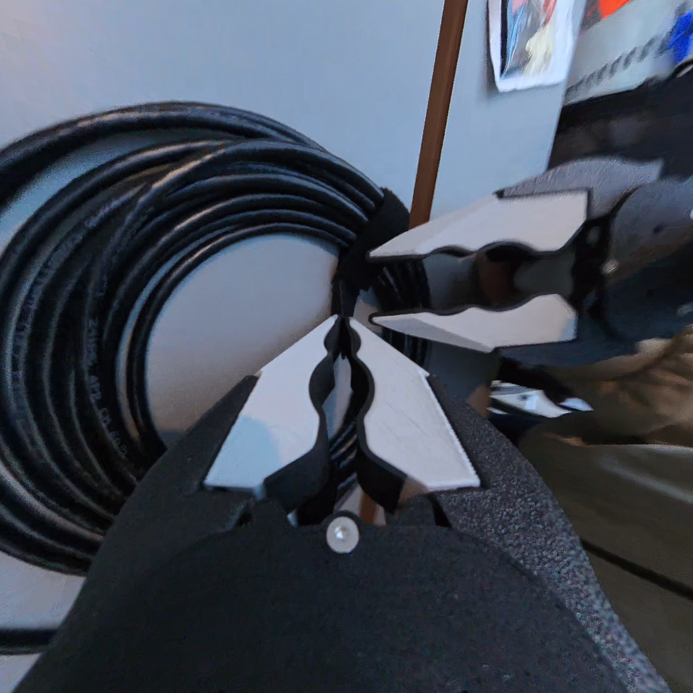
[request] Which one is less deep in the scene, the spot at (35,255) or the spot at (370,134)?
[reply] the spot at (35,255)
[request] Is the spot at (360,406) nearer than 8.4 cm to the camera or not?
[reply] nope
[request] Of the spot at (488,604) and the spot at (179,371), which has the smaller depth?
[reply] the spot at (488,604)
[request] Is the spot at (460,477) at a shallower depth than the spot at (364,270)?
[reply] yep
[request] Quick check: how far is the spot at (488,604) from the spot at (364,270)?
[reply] approximately 14.1 cm
